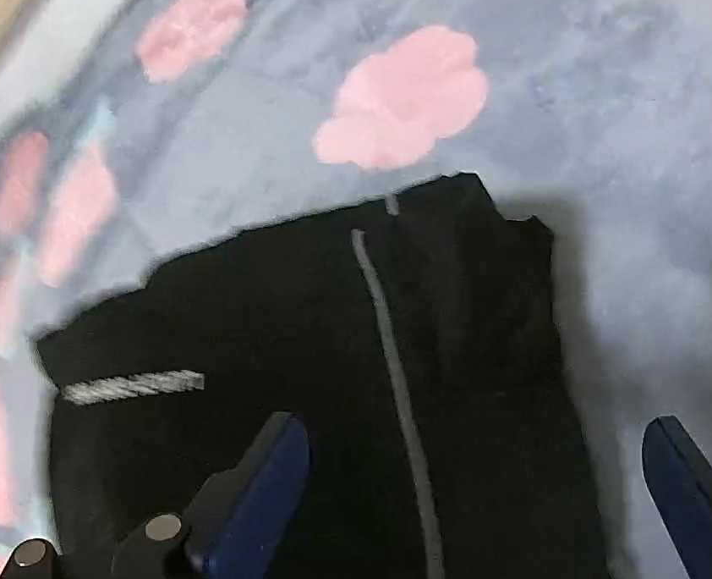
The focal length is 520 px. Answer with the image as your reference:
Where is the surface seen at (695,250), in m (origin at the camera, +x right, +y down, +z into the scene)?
(0.176, -0.020, 0.230)

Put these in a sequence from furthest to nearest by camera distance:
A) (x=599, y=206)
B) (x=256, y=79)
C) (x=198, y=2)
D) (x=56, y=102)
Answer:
(x=56, y=102), (x=198, y=2), (x=256, y=79), (x=599, y=206)

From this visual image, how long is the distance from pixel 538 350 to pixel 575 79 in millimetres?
184

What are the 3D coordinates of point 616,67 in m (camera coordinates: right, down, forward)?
(0.163, -0.146, 0.283)

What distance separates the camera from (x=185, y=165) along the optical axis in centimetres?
54.4

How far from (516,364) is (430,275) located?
6.2cm

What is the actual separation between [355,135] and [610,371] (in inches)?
10.40

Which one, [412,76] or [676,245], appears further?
[412,76]

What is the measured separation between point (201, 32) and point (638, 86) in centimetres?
56.7

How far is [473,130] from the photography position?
0.337 metres

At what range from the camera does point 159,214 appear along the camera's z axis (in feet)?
1.802

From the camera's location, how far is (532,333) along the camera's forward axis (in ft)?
0.828

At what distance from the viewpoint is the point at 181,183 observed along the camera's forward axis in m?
0.538

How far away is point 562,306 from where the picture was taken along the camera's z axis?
0.269 meters

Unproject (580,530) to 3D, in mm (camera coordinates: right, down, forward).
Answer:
(104, 119, 217)

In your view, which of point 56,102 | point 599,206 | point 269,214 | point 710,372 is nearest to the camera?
point 710,372

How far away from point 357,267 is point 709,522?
0.727 ft

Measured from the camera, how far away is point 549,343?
25.4 cm

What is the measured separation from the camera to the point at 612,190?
0.879 ft

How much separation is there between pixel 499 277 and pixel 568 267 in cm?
4.9

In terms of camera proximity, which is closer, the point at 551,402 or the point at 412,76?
the point at 551,402

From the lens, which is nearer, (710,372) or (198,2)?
(710,372)

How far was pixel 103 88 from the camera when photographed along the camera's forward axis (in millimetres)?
760
